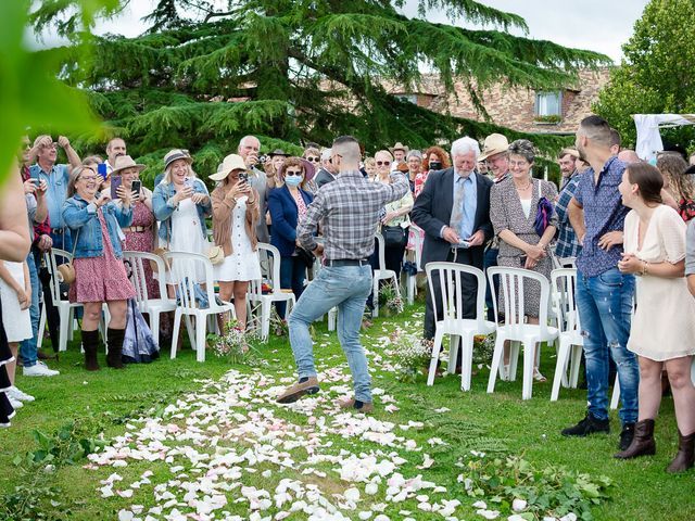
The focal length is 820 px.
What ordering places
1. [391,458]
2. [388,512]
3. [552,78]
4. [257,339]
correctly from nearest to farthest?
[388,512] → [391,458] → [257,339] → [552,78]

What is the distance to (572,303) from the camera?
6816 millimetres

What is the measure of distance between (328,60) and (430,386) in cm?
1237

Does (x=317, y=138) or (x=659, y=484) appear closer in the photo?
(x=659, y=484)

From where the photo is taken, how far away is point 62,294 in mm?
8766

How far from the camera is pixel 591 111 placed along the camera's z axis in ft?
121

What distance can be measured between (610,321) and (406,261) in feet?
26.1

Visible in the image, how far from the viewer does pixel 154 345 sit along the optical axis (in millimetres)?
8359

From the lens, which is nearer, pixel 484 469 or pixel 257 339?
pixel 484 469

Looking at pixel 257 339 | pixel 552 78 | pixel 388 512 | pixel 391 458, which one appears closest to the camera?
pixel 388 512

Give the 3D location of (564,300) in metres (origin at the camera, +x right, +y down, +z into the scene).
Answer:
(1.91, 0.35, 7.28)

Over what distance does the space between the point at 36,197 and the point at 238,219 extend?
6.80 ft

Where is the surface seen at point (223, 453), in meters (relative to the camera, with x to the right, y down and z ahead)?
(-0.77, 1.19, 5.10)

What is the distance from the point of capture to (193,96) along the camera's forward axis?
19.9 m

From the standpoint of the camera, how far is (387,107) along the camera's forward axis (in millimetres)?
20984

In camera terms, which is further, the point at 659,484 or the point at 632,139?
the point at 632,139

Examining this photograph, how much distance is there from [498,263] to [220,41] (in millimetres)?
13736

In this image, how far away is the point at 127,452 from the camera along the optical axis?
5.12m

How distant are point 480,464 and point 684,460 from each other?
1.17 meters

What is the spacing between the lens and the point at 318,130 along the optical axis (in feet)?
66.1

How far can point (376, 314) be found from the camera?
439 inches

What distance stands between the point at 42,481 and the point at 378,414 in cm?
264

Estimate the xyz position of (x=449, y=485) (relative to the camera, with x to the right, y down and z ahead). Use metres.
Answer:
(0.57, 1.26, 4.61)
